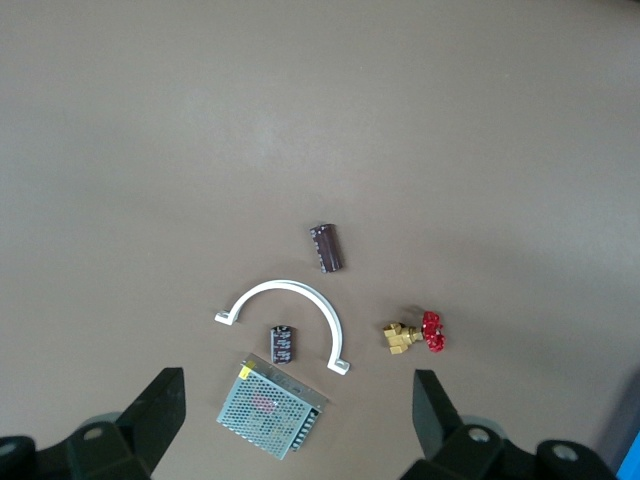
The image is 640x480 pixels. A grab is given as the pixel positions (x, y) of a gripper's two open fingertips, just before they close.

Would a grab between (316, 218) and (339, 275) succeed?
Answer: Yes

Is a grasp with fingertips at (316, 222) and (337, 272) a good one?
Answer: Yes

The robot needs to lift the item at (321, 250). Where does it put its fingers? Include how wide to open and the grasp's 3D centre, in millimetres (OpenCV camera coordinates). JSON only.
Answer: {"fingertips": [[312, 251], [344, 242]], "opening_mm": 45, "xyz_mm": [7, 4, 523]}

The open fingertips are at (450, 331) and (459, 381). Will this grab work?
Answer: No

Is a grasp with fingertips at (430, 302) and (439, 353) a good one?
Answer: Yes

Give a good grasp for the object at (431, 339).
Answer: [[428, 352], [435, 304]]

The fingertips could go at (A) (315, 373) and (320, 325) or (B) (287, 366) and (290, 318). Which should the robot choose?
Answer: B

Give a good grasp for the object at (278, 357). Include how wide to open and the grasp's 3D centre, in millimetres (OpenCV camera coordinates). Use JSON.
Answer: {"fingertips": [[269, 341], [299, 342]], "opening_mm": 45, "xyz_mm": [-55, 139, 551]}

